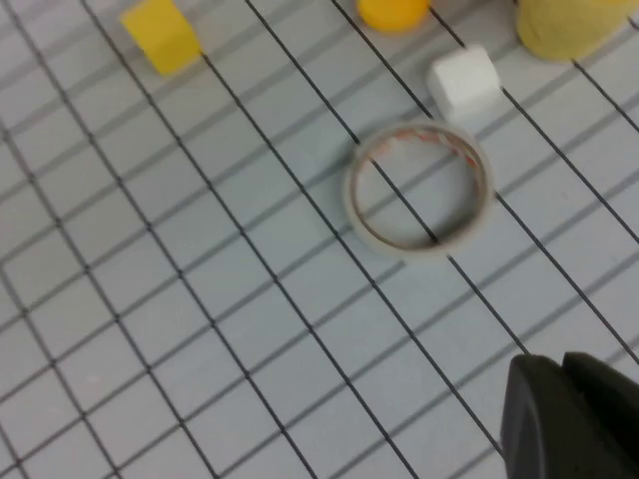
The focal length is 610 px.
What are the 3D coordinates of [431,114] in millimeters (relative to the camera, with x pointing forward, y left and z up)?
(399, -73, 86)

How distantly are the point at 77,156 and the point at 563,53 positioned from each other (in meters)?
0.324

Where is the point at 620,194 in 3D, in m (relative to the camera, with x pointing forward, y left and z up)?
(0.376, -0.184, 0.031)

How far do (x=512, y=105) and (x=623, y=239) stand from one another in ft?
0.356

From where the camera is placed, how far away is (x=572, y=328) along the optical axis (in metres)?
0.362

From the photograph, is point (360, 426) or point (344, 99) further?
point (344, 99)

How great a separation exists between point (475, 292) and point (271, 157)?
15.8cm

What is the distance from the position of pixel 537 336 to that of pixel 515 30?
0.203 m

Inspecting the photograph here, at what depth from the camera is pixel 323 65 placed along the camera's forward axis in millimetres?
414

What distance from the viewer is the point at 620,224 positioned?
37.2 centimetres

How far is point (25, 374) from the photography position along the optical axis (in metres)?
0.384

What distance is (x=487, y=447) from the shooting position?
351 mm

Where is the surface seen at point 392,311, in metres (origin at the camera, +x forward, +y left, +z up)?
(0.373, -0.044, -0.041)

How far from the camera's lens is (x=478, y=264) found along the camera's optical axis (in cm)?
37.4

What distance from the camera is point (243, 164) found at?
40.3cm

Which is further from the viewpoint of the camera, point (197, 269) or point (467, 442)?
point (197, 269)

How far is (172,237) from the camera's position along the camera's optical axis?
396 mm

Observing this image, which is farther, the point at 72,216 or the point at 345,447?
the point at 72,216

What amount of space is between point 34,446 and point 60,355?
56mm

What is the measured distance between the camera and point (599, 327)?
0.361 metres

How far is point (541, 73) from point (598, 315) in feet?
0.524
